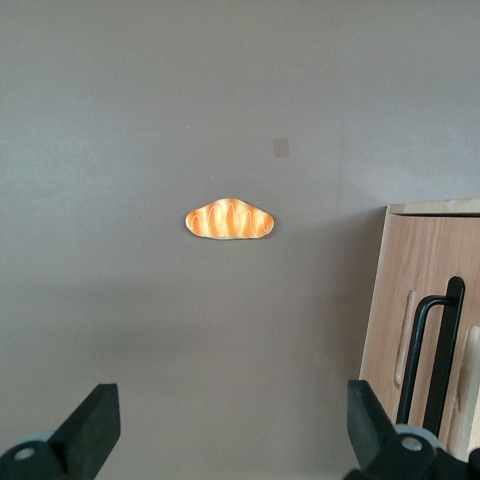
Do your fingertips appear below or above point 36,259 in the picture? Below.
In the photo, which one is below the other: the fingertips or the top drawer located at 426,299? The fingertips.
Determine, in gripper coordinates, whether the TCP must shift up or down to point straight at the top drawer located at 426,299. Down.
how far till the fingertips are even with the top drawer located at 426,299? 0.196 meters.
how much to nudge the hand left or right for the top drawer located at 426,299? Right 0.170 meters.
